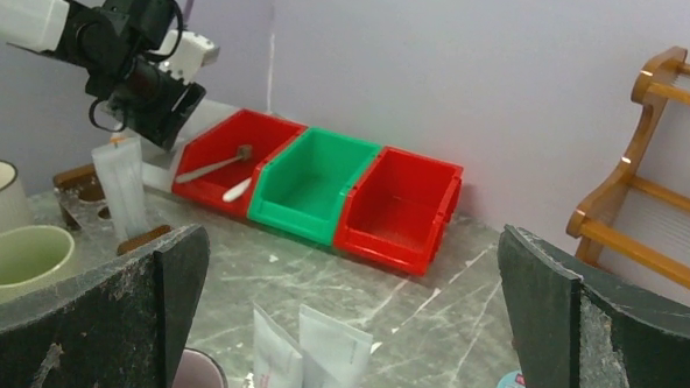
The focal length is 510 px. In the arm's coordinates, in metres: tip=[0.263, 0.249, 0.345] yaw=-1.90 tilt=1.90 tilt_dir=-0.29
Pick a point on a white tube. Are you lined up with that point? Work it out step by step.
White tube: pixel (335, 345)
Where the gripper would land if it went straight down: below the image
Error right in the image ≈ -0.001 m
Error up in the image ≈ 0.092 m
Image right, in the arm's axes = (cos(yaw), sin(yaw)) = (cos(-1.90), sin(-1.90)) = (-0.323, -0.946)
Image up, in the arm's axes = (-sin(yaw), cos(yaw)) = (0.946, -0.323)
Move = error right · image right + error up · image up = -0.001 · (-0.323, -0.946) + 0.092 · (0.946, -0.323) = (0.087, -0.029) m
Goal = tip + move = (0.263, 0.249) + (0.087, -0.029) = (0.350, 0.220) m
Length of the move = √(0.087² + (-0.029)²) = 0.092 m
Lined up (within 0.02 m)? 0.092 ≥ 0.02, so no
